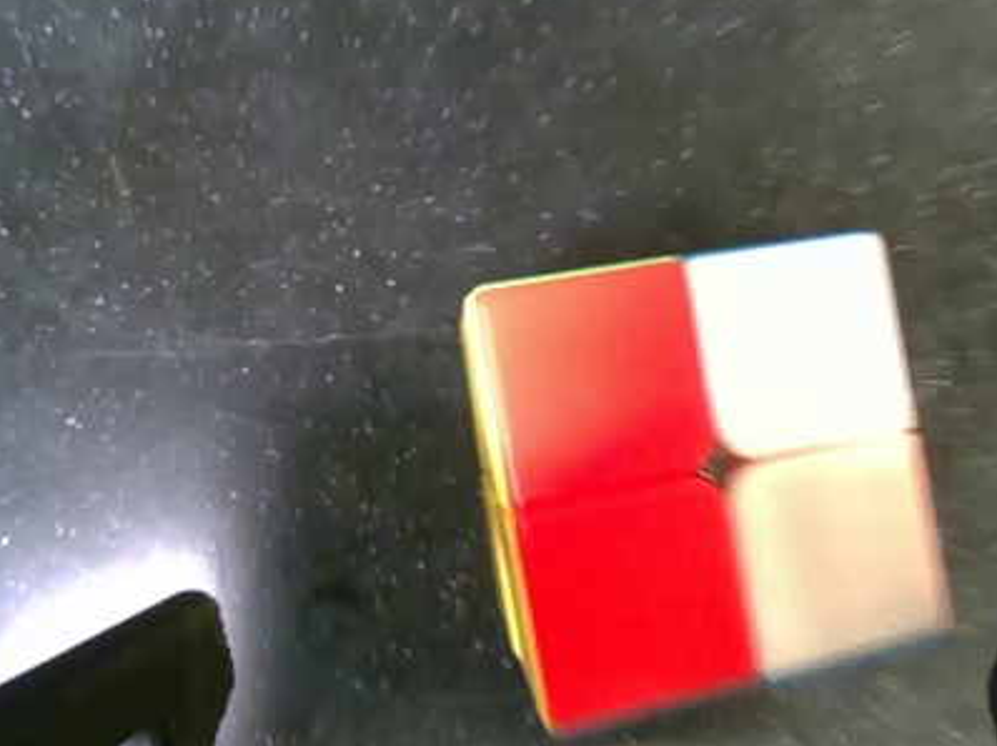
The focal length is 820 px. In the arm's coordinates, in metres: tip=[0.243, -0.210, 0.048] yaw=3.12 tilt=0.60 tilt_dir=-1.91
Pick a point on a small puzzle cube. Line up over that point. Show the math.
Small puzzle cube: pixel (690, 489)
Spot straight below the gripper: (599, 599)
Gap right in the picture ≈ 0.013 m
Gap up in the picture ≈ 0.014 m
Picture right, in the arm's axes = (cos(yaw), sin(yaw)) = (cos(3.12), sin(3.12)) = (-1.000, 0.022)
Picture up, in the arm's axes = (-sin(yaw), cos(yaw)) = (-0.022, -1.000)
Move = gap right × picture right + gap up × picture up = 0.013 × (-1.000, 0.022) + 0.014 × (-0.022, -1.000) = (-0.013, -0.014) m
Goal = tip + move = (0.243, -0.210) + (-0.013, -0.014) = (0.230, -0.224) m
Distance to move = √((-0.013)² + (-0.014)²) = 0.019 m
Lined up to begin with (within 0.02 m)? 0.019 < 0.02, so yes
